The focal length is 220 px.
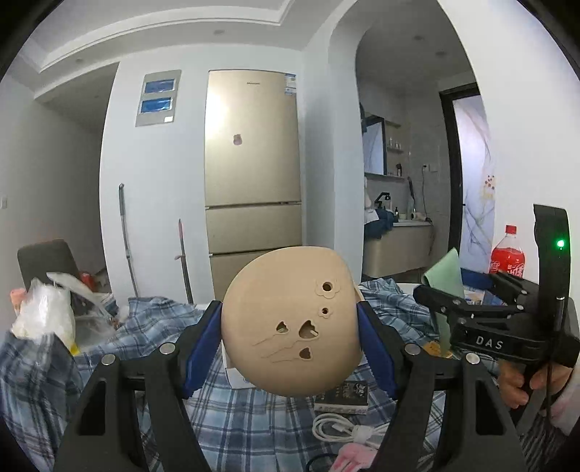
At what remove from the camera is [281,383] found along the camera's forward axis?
3.59 inches

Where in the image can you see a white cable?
(344, 429)

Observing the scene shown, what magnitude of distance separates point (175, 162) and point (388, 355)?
1706 mm

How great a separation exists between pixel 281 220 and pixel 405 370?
1.16 m

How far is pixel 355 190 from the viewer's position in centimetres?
140.2

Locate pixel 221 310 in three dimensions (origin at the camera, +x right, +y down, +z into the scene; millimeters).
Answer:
(-36, 35, 110)

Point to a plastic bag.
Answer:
(43, 316)

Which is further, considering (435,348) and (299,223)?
(299,223)

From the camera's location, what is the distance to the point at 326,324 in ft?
0.33

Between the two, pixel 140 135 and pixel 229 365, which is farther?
pixel 140 135

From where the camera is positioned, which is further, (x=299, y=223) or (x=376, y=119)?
(x=376, y=119)

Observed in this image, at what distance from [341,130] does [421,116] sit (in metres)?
1.25

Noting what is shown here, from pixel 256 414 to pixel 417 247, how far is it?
1.83 metres

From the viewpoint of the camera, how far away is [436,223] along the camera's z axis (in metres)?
1.80

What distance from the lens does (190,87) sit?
1.29m

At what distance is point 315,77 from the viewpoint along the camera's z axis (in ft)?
4.46

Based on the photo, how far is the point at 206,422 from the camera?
18.6 centimetres

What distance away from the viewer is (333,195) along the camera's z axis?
1.38 meters

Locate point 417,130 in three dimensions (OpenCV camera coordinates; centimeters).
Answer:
(134.1, -119.5, 183.3)
